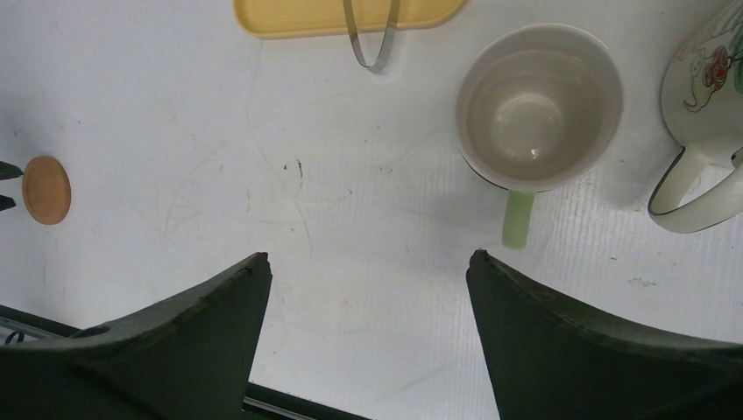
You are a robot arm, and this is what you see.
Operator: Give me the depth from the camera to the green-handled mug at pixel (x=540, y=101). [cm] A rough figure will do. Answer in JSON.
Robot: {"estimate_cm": 28}
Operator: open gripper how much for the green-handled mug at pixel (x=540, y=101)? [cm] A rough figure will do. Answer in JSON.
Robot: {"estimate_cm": 8}
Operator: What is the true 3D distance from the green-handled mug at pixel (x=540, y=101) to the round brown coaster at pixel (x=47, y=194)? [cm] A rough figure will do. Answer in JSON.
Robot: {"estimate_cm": 59}
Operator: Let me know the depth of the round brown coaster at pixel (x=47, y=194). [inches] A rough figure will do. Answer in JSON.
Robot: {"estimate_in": 19}
